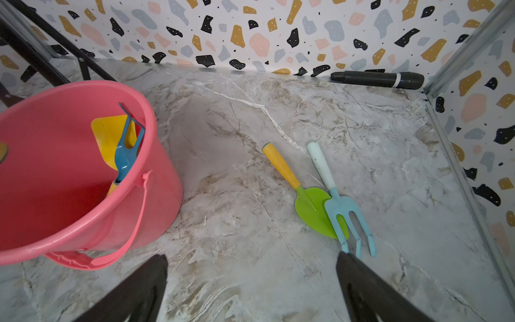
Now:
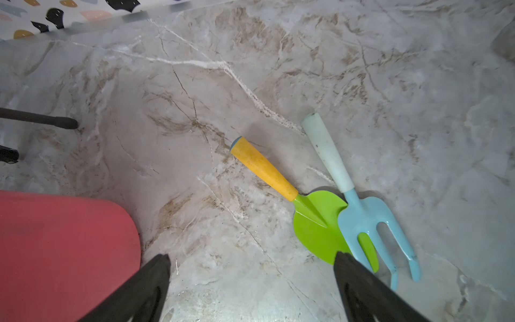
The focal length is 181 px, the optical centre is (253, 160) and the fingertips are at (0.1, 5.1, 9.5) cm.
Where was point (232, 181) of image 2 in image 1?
[257, 171]
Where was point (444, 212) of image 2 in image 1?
[390, 216]
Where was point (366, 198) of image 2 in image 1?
[343, 196]
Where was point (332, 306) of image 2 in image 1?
[315, 265]
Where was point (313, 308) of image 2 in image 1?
[302, 265]
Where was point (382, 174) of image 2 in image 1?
[354, 186]
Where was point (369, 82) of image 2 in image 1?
[348, 136]
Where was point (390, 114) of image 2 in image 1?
[359, 155]
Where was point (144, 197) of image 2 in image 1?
[192, 170]
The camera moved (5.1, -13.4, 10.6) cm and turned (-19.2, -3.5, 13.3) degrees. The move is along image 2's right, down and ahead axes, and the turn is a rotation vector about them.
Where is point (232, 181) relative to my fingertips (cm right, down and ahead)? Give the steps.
Same point in image 1: (257, 171)
Lens distortion: small
Without the rotation = (257, 171) rotated by (19.2, 3.5, -13.3) degrees = (264, 107)
Parallax in y = 107 − 181 = -74 px
Pixels from centre = 107 − 160 = -53 px
Depth = (focal length × move down − pixels from centre × move ahead) ÷ parallax = (181 × (-13.4) − (-53) × 10.6) ÷ (-74) = (-2425.4 − (-561.8)) ÷ (-74) = -1863.6 ÷ (-74) = 25.2 cm
Right of the camera = (x − centre x) × depth ÷ focal length = (232 − 253) × 25.2 ÷ 181 = -2.9 cm
Down from the camera = (y − centre y) × depth ÷ focal length = (181 − 160) × 25.2 ÷ 181 = 2.9 cm
From the fingertips = (right, down, depth) − fingertips = (-2.9, 2.9, 25.2) − (0.1, 5.1, 9.5) = (-3.0, -2.2, 15.7) cm
Would closing now pinch that exact spot? no
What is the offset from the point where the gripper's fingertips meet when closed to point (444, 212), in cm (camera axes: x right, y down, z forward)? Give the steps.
Same point in image 1: (390, 216)
Lens distortion: small
Without the rotation = (390, 216) rotated by (19.2, 3.5, -13.3) degrees = (408, 120)
Parallax in y = 120 − 212 = -92 px
Pixels from centre = 120 − 160 = -40 px
Depth = (focal length × move down − pixels from centre × move ahead) ÷ parallax = (181 × (-13.4) − (-40) × 10.6) ÷ (-92) = (-2425.4 − (-424)) ÷ (-92) = -2001.4 ÷ (-92) = 21.8 cm
Right of the camera ≈ 23.1 cm
Down from the camera ≈ 5.9 cm
From the fingertips = (right, down, depth) − fingertips = (23.1, 5.9, 21.8) − (0.1, 5.1, 9.5) = (23.0, 0.8, 12.3) cm
Would closing now pinch that exact spot? no
